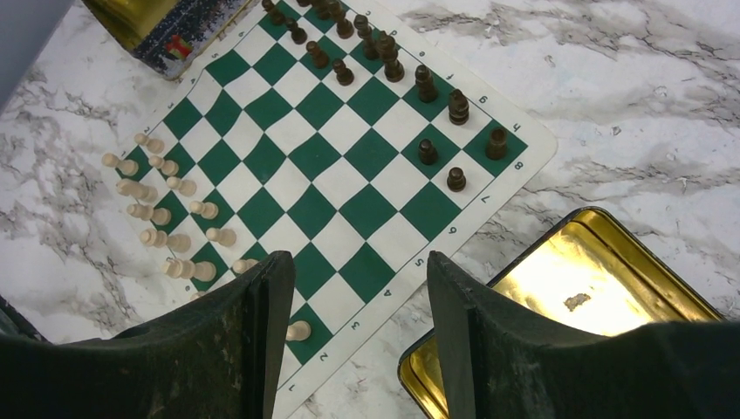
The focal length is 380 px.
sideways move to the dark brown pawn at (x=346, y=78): 2 cm to the left
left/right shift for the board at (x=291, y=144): 7 cm to the left
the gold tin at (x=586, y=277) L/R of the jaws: Right
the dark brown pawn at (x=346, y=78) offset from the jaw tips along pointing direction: 24 cm
